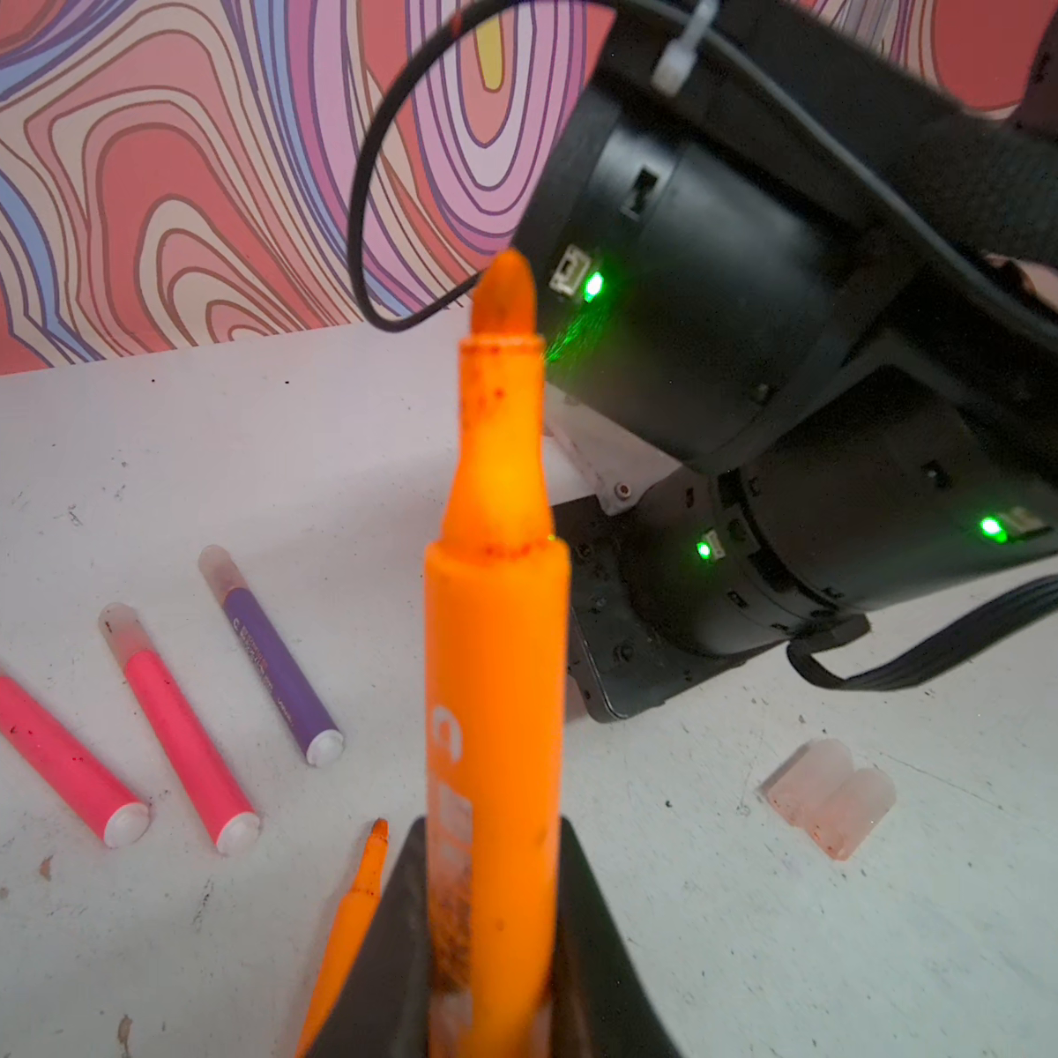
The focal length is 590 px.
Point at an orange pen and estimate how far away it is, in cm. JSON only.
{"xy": [495, 556], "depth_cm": 5.8}
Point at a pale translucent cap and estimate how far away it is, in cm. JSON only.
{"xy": [225, 578], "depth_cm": 30.0}
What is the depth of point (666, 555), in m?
0.17
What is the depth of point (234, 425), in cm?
42.4
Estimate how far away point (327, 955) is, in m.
0.18
